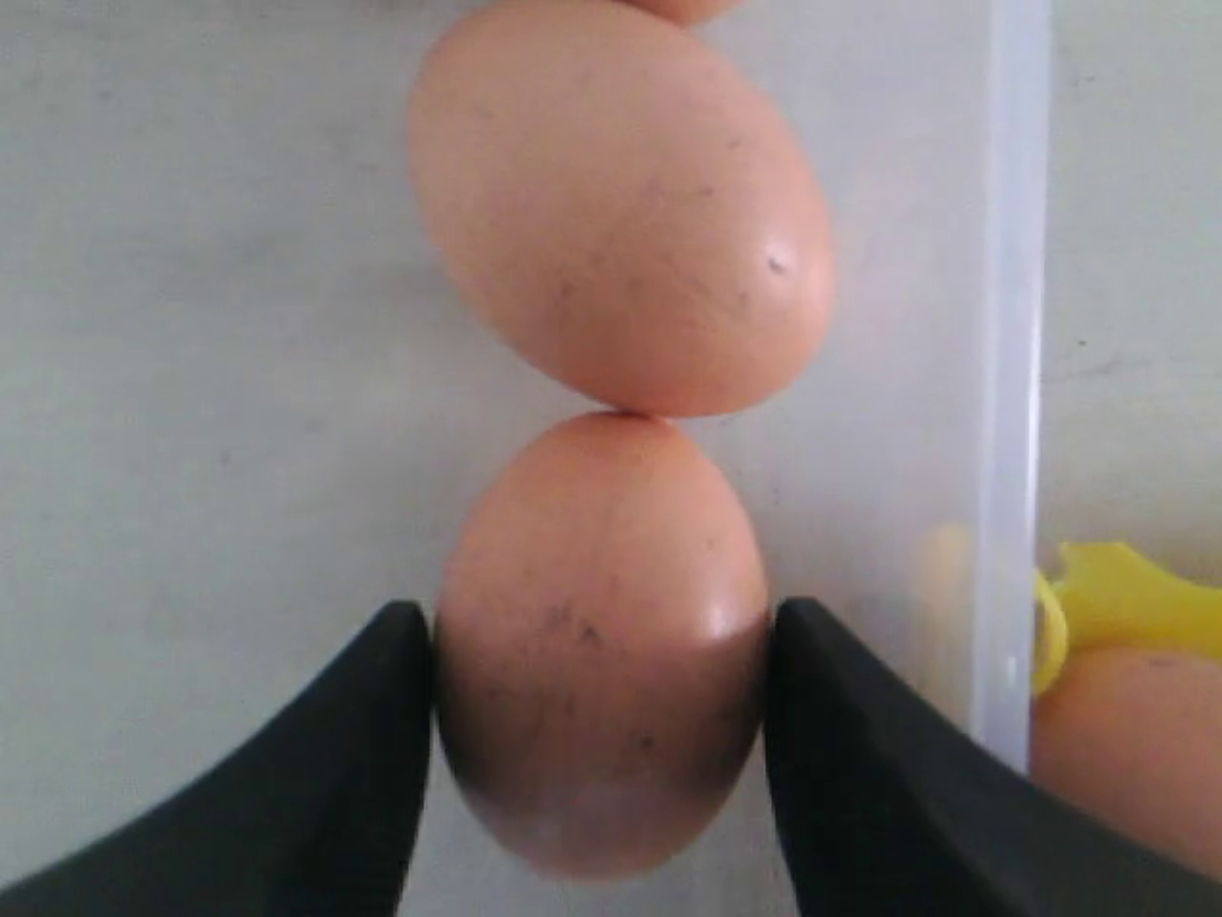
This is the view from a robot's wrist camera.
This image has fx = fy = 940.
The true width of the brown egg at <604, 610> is 3.7 centimeters.
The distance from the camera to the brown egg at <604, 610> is 9.7 centimeters.
